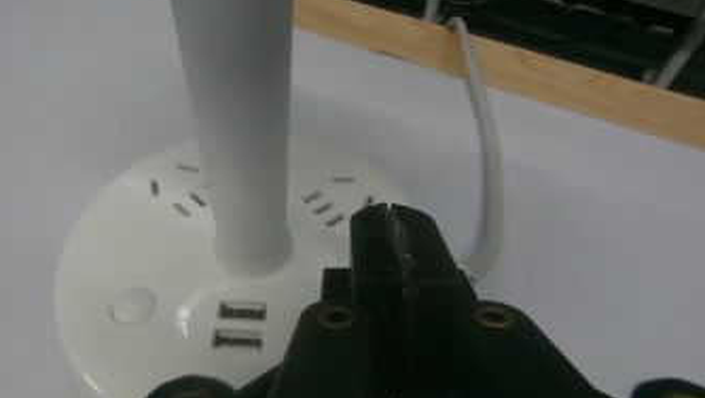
What's the z-distance of point x=26, y=149 from the camera? (in centimetres)

20.2 cm.

Any idea how far point x=369, y=303 is from the round button at x=130, y=308? (in centimetres)

8.1 cm.

How far do you reckon point x=26, y=149 is from point x=703, y=119? (in centimetres)

40.5 cm.

Point x=3, y=109 is how far from the camera? (in centimetres)

21.7 cm.

depth from camera for the round button at x=130, y=308
(in centimetres)

12.6 cm.

